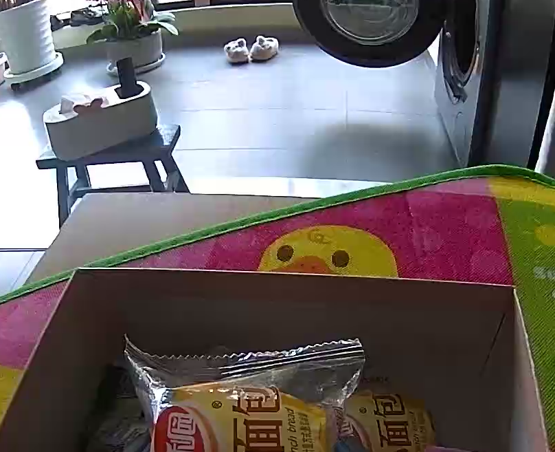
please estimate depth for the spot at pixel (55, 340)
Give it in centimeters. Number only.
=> 20.3
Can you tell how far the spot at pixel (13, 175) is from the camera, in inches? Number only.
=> 61.7
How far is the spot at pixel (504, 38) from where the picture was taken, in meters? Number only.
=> 1.035
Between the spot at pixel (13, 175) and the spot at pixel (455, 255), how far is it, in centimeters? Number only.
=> 160.9
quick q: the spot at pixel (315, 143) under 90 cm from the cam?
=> nope
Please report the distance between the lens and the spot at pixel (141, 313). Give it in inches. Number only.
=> 9.1
